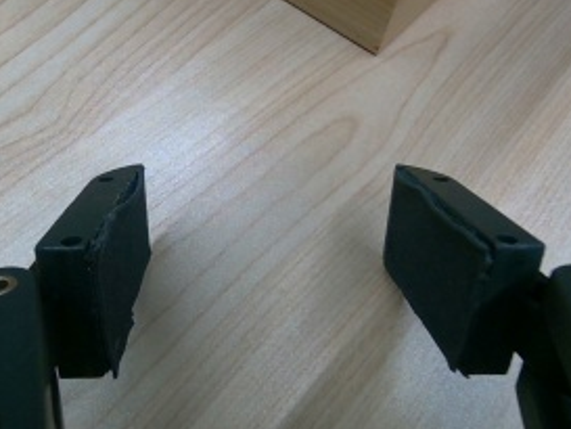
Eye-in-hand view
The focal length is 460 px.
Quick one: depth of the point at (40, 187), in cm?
10.8
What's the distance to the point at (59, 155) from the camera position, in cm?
11.2
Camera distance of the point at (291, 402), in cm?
9.4
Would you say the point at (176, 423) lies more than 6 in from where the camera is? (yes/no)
No.
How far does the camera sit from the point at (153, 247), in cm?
10.5
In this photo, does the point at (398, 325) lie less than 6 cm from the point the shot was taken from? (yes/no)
No.
